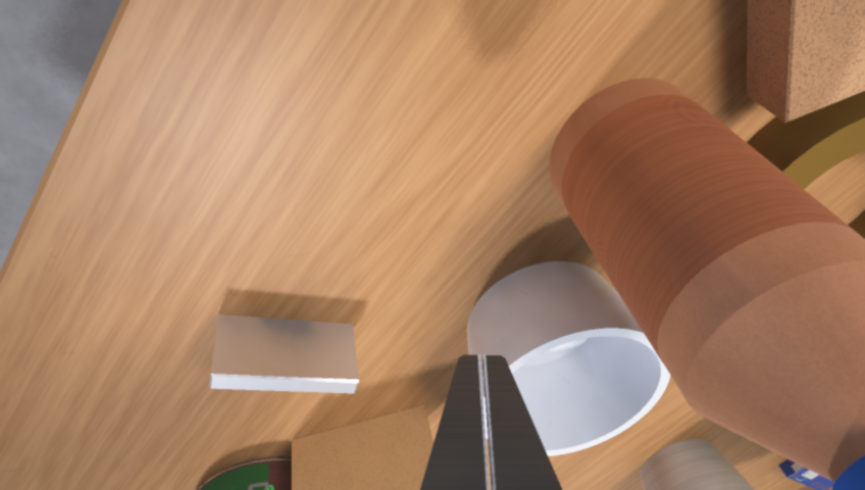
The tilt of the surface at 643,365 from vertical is 6°.
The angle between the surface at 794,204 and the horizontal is 90°.
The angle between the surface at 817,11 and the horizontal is 0°.
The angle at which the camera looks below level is 50°.
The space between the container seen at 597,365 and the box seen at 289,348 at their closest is 0.050 meters.
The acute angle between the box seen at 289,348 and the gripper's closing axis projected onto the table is 18°.
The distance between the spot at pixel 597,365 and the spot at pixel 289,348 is 0.153 meters.
